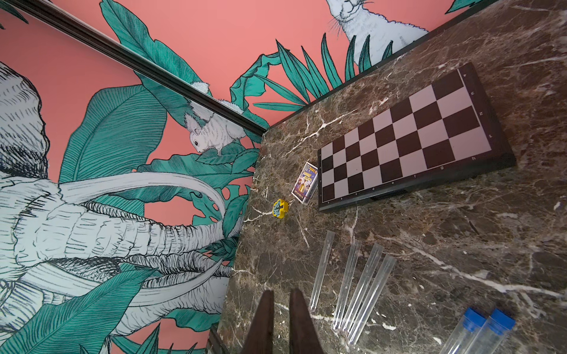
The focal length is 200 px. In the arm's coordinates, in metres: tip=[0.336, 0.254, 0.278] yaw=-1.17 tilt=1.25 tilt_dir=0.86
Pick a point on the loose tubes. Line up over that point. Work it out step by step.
Loose tubes: at (346, 285)
Going straight down, the gripper lands at: (464, 308)
Gap right in the image ≈ -0.155 m
Gap up in the image ≈ 0.034 m
Image right, in the arm's axes = (cos(yaw), sin(yaw)) = (cos(-1.17), sin(-1.17)) = (0.390, -0.921)
Image up, in the arm's axes = (-sin(yaw), cos(yaw)) = (0.921, 0.390)
Move = gap right · image right + gap up · image up = -0.155 · (0.390, -0.921) + 0.034 · (0.921, 0.390) = (-0.029, 0.156) m
Target = tip + move = (0.336, 0.254) + (-0.029, 0.156) = (0.307, 0.410) m
Length of the move = √((-0.029)² + 0.156²) = 0.159 m
Already lined up (within 0.02 m)? 0.159 ≥ 0.02, so no
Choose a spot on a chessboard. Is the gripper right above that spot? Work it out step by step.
Chessboard: at (398, 138)
Going straight down, the gripper lands at: (464, 308)
Gap right in the image ≈ 0.009 m (measured in the arm's xy plane; from this camera angle, the point appears left of the landing spot)
Gap up in the image ≈ 0.221 m
Image right, in the arm's axes = (cos(yaw), sin(yaw)) = (cos(-1.17), sin(-1.17)) = (0.390, -0.921)
Image up, in the arm's axes = (-sin(yaw), cos(yaw)) = (0.921, 0.390)
Move = gap right · image right + gap up · image up = 0.009 · (0.390, -0.921) + 0.221 · (0.921, 0.390) = (0.207, 0.078) m
Target = tip + move = (0.336, 0.254) + (0.207, 0.078) = (0.543, 0.332) m
Length of the move = √(0.207² + 0.078²) = 0.221 m
Lined up (within 0.02 m)? 0.221 ≥ 0.02, so no
